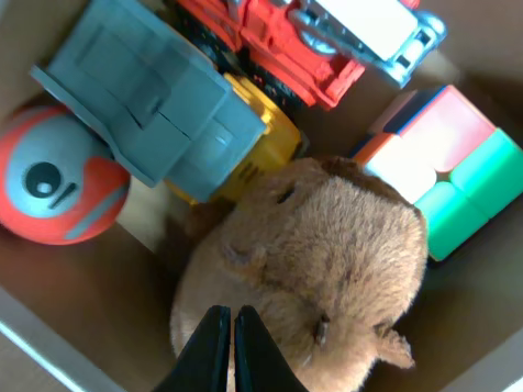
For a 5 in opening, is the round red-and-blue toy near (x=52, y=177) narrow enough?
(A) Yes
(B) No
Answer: A
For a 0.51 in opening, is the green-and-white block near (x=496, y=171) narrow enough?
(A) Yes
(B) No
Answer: B
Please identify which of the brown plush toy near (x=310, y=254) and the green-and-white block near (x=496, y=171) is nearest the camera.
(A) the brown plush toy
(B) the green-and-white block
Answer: A
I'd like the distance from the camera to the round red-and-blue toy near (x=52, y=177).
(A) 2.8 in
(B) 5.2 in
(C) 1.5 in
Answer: B
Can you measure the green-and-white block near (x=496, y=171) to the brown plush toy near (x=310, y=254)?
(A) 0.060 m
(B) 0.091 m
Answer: B
